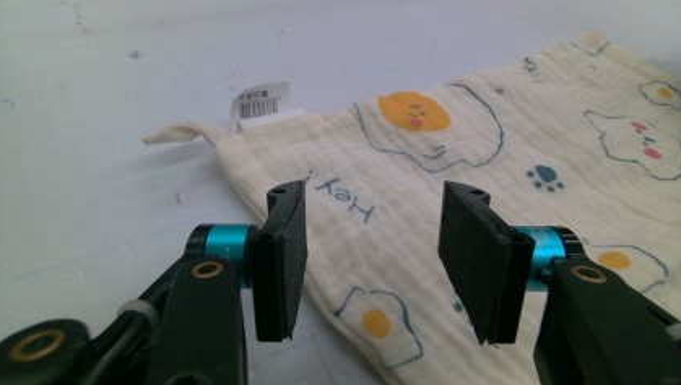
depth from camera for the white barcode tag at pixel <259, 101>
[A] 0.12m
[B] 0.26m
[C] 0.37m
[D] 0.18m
[D]
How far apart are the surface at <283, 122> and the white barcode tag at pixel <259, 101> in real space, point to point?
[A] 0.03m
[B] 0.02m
[B]
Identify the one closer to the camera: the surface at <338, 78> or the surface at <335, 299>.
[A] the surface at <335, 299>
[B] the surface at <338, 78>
[A]
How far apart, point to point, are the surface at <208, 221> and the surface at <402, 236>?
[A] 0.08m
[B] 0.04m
[A]
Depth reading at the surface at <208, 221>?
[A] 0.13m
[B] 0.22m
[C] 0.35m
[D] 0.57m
[A]
